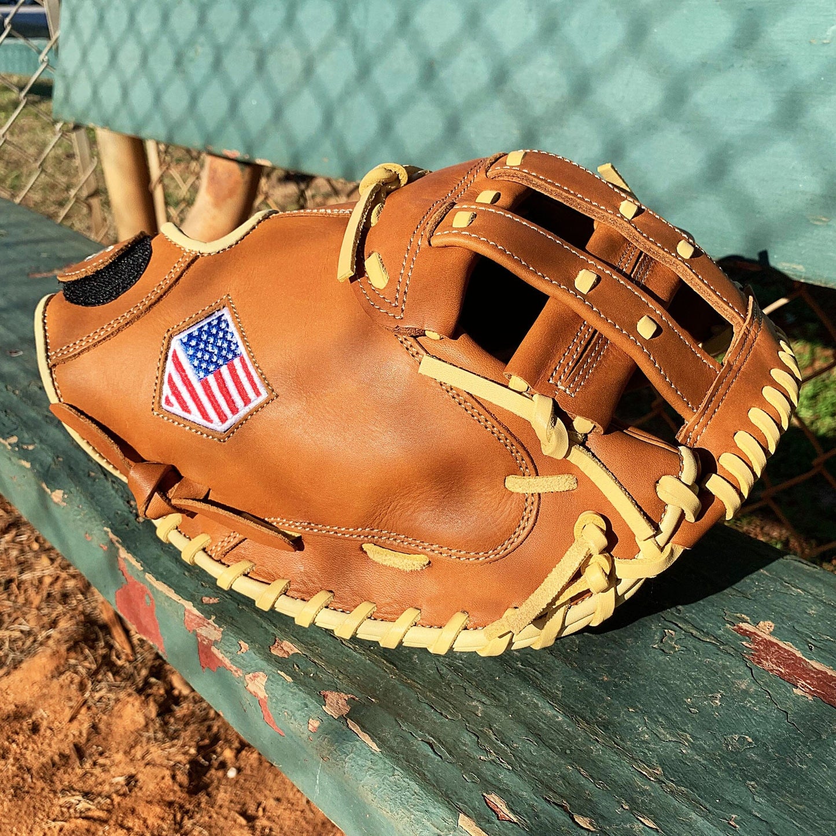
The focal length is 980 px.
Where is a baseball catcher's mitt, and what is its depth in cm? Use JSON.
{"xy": [422, 396], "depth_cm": 38.8}
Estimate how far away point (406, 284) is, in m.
0.386
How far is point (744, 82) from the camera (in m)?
0.524
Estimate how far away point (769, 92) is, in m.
0.518
